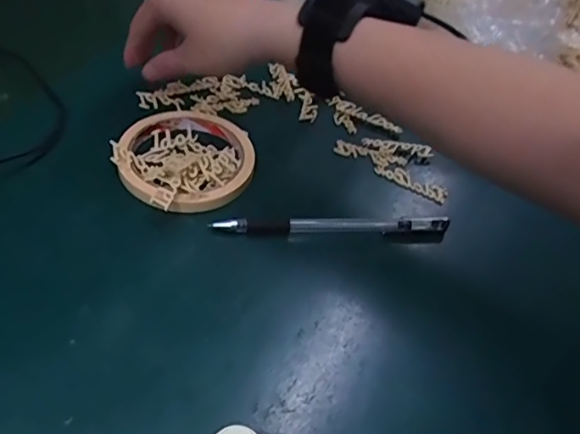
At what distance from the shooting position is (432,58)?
12.20 inches

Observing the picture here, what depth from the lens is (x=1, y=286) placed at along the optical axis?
0.323 meters

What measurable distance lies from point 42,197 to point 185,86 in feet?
0.506

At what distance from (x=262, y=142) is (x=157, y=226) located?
0.406ft

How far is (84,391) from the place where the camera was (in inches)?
11.48

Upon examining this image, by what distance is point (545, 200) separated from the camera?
311 mm

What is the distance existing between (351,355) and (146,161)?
0.636ft

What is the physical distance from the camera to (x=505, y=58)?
0.288m

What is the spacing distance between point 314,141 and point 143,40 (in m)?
0.147

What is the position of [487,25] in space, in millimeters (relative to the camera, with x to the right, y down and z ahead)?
(152, -147, 434)

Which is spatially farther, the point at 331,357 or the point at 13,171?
the point at 13,171

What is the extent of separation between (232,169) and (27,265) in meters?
0.145

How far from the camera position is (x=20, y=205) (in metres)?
0.356

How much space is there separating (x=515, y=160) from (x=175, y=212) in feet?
0.689

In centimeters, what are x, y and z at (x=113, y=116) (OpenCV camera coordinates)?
(-13.6, -7.7, 43.4)

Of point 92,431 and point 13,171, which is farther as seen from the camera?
point 13,171

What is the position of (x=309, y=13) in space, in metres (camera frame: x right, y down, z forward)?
(0.012, -0.120, 0.332)

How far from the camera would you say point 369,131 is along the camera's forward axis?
449 mm

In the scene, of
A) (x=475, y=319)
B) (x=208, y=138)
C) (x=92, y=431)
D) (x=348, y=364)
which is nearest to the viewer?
(x=92, y=431)

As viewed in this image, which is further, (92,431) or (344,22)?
(344,22)

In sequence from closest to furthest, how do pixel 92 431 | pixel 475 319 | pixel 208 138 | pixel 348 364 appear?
pixel 92 431, pixel 348 364, pixel 475 319, pixel 208 138

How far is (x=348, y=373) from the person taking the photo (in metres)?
0.315
